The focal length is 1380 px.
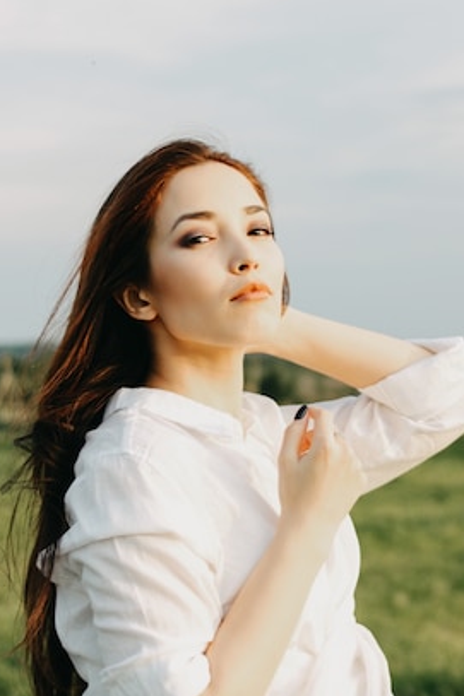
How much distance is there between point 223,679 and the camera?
1.82 m

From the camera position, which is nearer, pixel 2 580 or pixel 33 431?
pixel 33 431

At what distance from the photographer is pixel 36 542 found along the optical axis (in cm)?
219

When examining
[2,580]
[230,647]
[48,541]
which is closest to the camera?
[230,647]

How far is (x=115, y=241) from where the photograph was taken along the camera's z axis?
215cm

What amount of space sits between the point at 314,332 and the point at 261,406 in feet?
0.59

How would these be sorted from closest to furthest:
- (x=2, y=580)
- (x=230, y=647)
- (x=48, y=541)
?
1. (x=230, y=647)
2. (x=48, y=541)
3. (x=2, y=580)

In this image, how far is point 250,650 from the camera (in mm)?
1833

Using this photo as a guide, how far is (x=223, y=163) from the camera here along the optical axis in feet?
7.27

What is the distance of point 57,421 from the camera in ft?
7.15

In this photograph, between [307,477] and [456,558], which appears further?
[456,558]

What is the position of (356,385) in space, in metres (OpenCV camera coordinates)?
(0.22, 0.07, 2.44)

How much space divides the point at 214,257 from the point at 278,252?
4.6 inches

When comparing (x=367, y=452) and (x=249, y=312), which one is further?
(x=367, y=452)

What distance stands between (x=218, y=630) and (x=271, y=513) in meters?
0.23

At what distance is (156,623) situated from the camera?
184 centimetres

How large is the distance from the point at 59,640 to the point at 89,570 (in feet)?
1.43

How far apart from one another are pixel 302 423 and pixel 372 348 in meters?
0.45

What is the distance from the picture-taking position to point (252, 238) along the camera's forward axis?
7.03 ft

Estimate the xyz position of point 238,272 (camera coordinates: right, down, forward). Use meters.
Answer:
(0.01, -0.11, 2.07)

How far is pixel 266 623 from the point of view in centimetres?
185

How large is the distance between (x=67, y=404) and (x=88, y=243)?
258mm

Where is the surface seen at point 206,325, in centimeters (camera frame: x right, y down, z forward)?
(-4, -3, 208)
